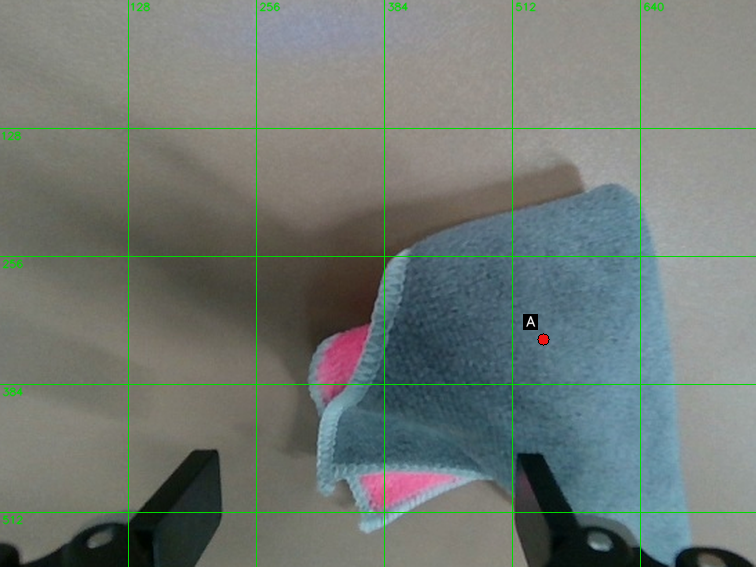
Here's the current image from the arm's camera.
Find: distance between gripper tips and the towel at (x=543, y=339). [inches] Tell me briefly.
2.5 inches from the fingertips.
